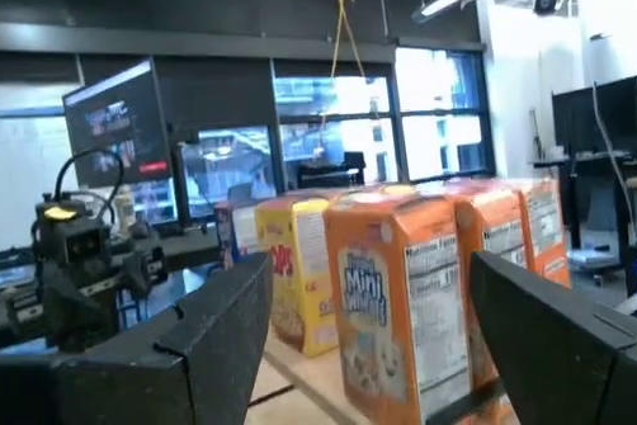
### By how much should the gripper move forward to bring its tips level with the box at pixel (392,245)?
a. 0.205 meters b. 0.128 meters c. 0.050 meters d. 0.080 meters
d

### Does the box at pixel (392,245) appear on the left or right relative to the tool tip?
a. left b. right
b

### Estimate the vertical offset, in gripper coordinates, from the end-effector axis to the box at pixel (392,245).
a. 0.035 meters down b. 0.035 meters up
a

